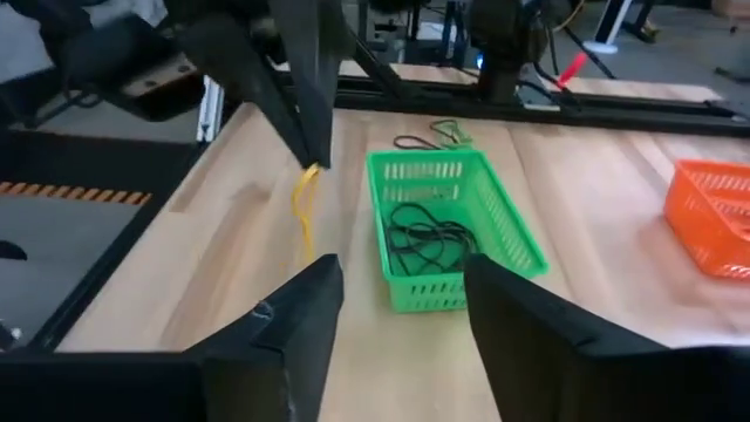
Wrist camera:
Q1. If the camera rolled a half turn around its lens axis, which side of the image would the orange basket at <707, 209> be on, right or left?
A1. left

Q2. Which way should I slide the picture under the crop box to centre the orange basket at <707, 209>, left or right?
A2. left

